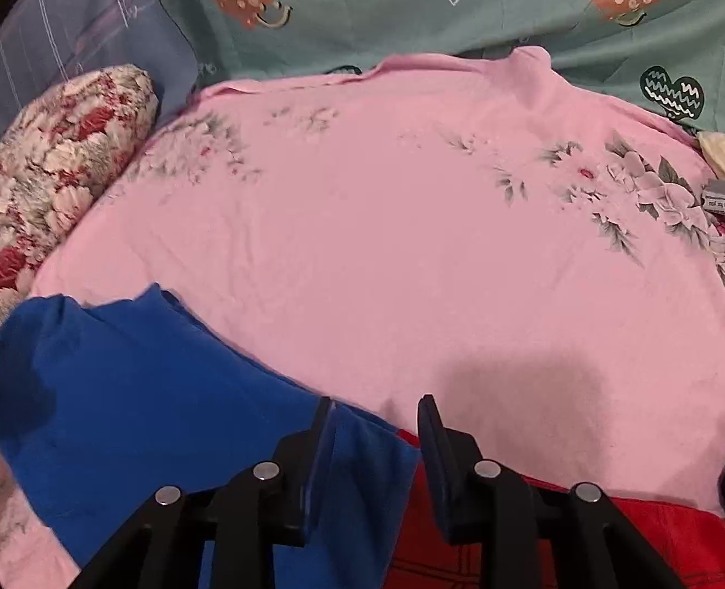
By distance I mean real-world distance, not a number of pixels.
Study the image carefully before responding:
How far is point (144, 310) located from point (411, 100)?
1.222ft

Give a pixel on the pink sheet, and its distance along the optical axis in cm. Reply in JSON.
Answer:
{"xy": [383, 236], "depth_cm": 26.0}

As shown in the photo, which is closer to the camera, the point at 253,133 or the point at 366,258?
the point at 366,258

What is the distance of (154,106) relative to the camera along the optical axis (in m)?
0.48

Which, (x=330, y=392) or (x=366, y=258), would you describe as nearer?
(x=330, y=392)

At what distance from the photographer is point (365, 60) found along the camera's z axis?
1.559 feet

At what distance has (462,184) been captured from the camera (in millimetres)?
289

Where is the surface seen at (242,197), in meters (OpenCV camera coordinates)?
(-0.123, -0.100, 0.323)

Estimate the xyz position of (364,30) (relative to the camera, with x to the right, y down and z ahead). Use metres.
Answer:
(-0.003, -0.432, 0.430)

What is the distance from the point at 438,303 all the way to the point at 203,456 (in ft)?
0.56

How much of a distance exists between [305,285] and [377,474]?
0.467ft

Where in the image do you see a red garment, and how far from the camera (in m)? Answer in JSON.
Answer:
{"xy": [438, 563], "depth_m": 0.108}

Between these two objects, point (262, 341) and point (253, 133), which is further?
point (253, 133)

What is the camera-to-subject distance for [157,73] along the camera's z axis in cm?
45.7

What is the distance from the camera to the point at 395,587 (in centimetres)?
10.4

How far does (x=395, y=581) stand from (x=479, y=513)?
8.4cm

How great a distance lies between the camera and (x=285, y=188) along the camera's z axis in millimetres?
319

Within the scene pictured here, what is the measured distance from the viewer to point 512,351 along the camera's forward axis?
188 mm

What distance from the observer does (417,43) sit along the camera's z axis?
426 mm
